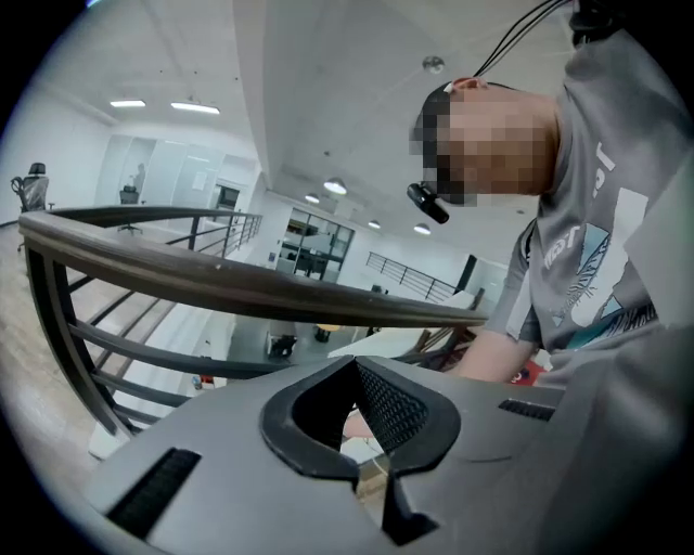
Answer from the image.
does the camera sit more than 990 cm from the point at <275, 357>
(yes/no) No.
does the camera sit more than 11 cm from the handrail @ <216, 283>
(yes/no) Yes.
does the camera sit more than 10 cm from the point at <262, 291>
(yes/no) Yes.
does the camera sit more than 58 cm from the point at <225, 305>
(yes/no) No.
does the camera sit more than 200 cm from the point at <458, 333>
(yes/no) No.
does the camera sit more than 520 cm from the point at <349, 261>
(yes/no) Yes.
